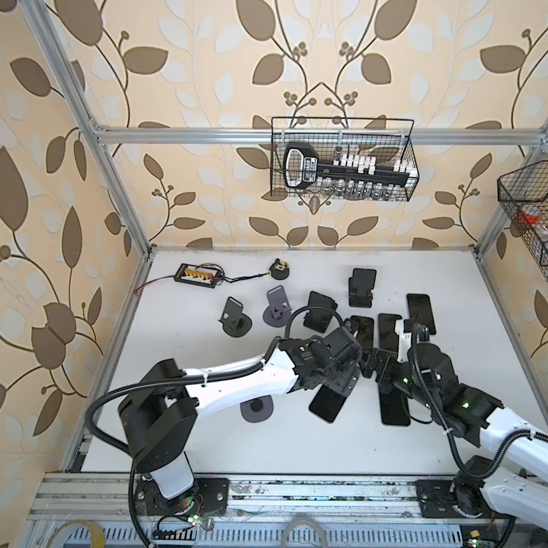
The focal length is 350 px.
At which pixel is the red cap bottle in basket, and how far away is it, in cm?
(530, 213), 89.5 cm
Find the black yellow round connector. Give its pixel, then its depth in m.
(277, 265), 1.144 m
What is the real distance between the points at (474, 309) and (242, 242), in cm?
79.0
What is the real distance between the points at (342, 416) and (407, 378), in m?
0.261
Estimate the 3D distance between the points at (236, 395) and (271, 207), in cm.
75.5
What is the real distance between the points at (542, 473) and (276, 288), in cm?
68.3
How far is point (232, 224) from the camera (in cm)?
119.3
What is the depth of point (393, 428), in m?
0.851
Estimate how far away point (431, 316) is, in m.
1.042
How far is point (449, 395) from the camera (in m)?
0.608
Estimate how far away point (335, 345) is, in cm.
63.0
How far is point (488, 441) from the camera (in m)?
0.543
